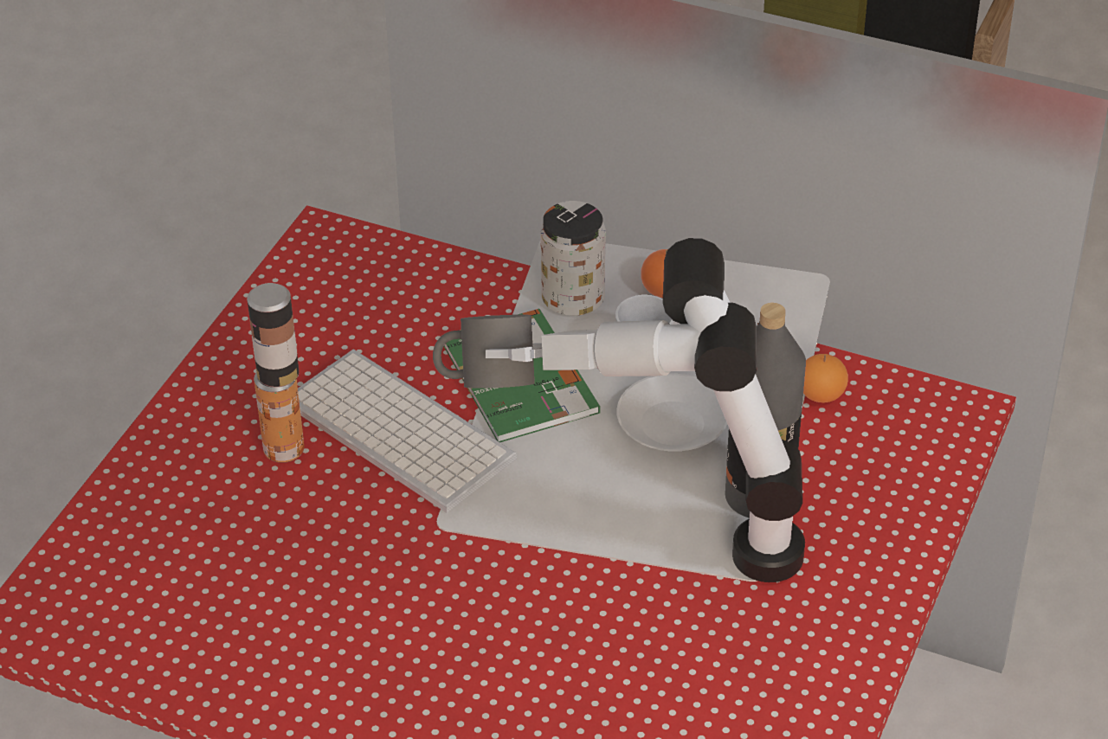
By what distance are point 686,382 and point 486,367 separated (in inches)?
20.30

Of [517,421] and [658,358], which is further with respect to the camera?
[517,421]

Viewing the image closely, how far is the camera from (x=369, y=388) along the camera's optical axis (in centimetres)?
309.0

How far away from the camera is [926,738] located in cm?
380.8

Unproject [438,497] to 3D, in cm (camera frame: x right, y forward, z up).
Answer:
(-14.6, 294.6, -16.1)

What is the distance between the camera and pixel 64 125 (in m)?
5.06

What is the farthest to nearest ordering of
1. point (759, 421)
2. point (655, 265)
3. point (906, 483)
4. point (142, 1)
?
point (142, 1) → point (655, 265) → point (906, 483) → point (759, 421)

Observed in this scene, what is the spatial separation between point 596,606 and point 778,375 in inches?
14.13

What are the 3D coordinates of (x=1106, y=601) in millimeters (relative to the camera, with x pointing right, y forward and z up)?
(954, 4022, -401)

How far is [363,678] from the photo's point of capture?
275.1 centimetres

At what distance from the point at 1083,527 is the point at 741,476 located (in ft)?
4.77

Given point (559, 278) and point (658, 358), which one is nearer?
point (658, 358)

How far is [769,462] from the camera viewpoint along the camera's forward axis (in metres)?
2.74

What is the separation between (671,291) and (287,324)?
0.56m

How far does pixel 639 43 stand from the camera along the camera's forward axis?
336.0 cm

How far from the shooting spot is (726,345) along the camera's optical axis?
250.5 centimetres

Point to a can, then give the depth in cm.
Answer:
[280,421], 296.2 cm

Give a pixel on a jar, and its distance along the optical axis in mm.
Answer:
[573, 258], 3140 mm

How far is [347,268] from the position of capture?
3301mm
